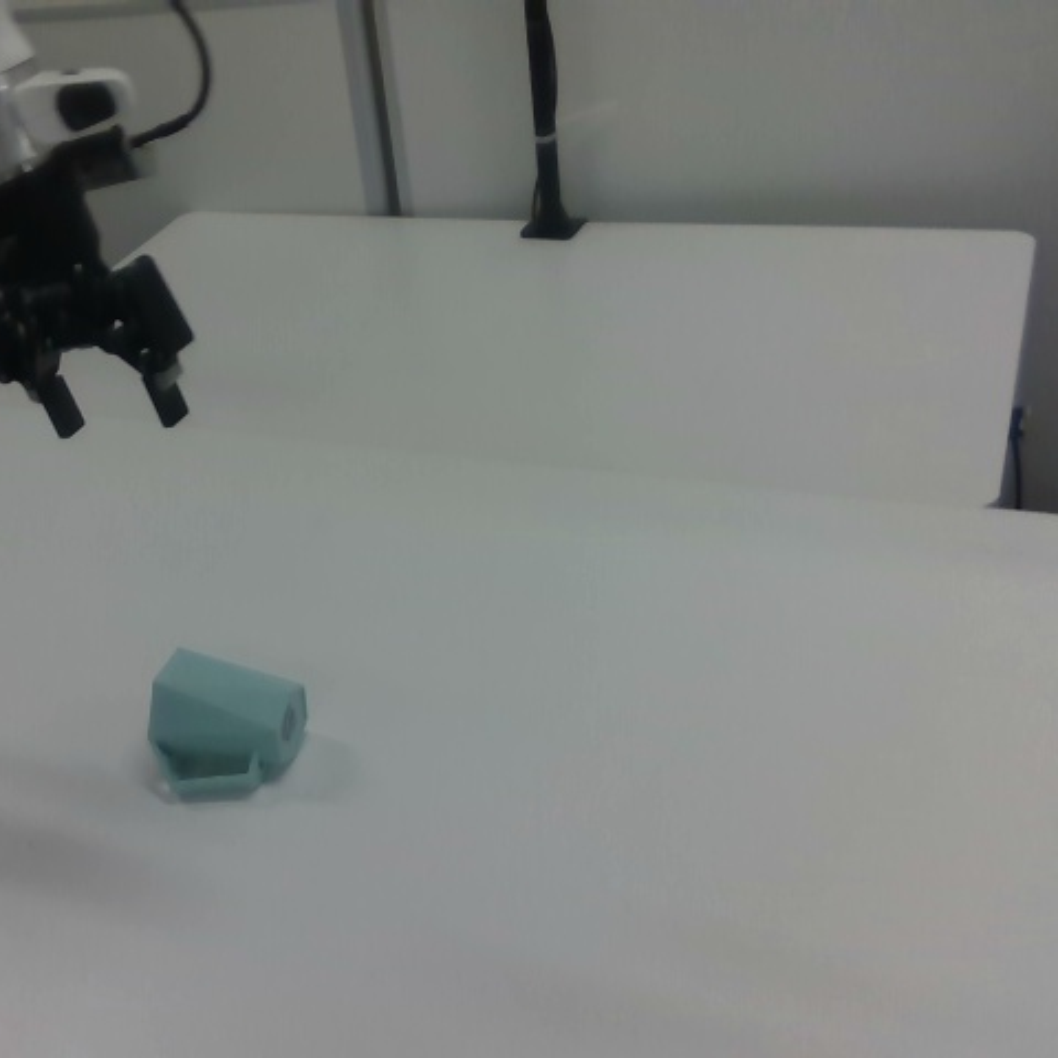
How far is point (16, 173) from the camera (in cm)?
75.6
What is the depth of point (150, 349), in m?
0.789
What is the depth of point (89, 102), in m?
0.750
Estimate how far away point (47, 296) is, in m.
0.806
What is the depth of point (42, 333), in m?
0.826
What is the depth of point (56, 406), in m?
0.865
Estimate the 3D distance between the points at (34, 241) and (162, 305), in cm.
8.0
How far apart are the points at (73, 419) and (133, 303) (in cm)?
13.2
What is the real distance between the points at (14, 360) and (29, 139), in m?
0.167
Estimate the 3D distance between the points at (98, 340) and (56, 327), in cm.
3.6
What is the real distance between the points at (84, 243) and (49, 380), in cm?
11.5
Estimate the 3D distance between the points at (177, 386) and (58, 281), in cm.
9.3
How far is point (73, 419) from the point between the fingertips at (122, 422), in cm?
4.3
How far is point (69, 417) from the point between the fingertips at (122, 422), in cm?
4.3
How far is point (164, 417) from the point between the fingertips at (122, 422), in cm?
4.9
